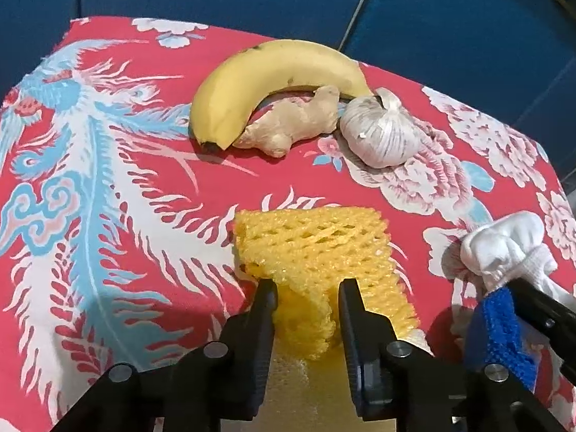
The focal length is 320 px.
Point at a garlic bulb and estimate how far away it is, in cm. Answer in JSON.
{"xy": [379, 132], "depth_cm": 18.7}
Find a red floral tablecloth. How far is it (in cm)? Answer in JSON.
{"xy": [111, 215], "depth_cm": 13.6}
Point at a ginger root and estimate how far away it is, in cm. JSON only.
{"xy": [297, 122], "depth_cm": 18.3}
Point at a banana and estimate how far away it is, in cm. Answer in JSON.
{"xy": [265, 79], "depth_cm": 18.6}
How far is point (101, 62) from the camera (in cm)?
18.9
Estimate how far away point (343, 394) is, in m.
0.111
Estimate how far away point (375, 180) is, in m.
0.203
